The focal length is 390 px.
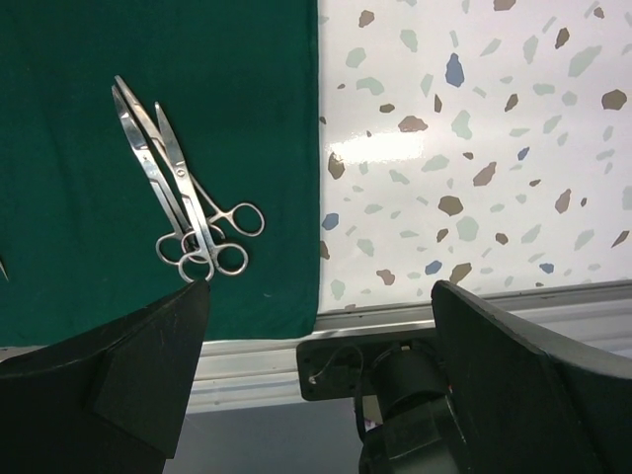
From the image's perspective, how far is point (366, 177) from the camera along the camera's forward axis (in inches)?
11.57

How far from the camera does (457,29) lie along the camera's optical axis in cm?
25.2

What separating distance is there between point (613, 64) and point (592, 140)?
0.053 metres

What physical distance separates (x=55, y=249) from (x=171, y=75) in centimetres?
16.4

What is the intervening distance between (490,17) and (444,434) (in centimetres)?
27.2

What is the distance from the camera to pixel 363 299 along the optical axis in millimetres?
345

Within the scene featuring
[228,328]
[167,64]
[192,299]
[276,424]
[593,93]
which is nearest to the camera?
[192,299]

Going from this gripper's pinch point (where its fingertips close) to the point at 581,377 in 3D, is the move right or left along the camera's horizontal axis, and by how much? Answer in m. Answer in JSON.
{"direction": "right", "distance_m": 0.044}

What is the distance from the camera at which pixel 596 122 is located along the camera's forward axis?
0.940 ft

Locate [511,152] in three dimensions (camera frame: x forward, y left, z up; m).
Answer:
(0.293, -0.142, 0.069)

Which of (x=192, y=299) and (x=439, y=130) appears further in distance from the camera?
(x=439, y=130)

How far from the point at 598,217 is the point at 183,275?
34.8 cm

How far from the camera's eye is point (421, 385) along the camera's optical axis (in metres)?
0.318

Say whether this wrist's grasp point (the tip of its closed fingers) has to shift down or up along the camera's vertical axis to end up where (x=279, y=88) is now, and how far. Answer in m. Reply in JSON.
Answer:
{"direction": "up", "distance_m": 0.121}

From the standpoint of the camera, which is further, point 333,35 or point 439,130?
point 439,130

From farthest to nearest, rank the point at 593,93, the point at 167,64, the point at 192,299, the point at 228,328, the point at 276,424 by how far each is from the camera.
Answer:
1. the point at 276,424
2. the point at 228,328
3. the point at 593,93
4. the point at 167,64
5. the point at 192,299

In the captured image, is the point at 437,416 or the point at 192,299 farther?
the point at 437,416

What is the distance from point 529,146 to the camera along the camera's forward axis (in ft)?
0.957

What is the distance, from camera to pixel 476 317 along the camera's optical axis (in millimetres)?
107

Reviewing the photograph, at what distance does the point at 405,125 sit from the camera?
27.9cm

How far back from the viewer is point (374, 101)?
26.9 centimetres

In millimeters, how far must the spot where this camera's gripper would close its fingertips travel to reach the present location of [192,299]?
47

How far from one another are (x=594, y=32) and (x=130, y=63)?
0.308 metres

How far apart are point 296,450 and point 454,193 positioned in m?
0.322

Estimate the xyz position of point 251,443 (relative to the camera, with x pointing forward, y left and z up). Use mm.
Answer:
(414, 78, -215)

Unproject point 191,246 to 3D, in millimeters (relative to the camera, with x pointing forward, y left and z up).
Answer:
(304, 104, -2)

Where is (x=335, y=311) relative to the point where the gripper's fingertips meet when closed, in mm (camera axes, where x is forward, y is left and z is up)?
(199, -11, -43)
